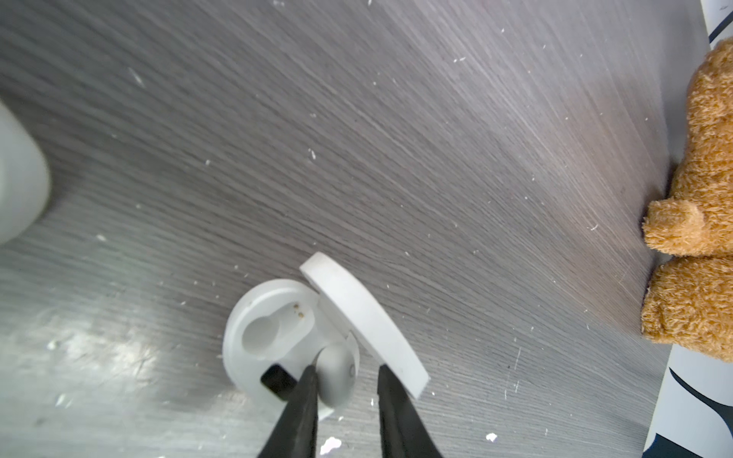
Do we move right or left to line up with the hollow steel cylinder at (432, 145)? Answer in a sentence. The camera can't see the hollow steel cylinder from here.
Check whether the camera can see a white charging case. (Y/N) Y
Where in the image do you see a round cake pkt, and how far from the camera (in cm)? I can't find the round cake pkt in this picture.
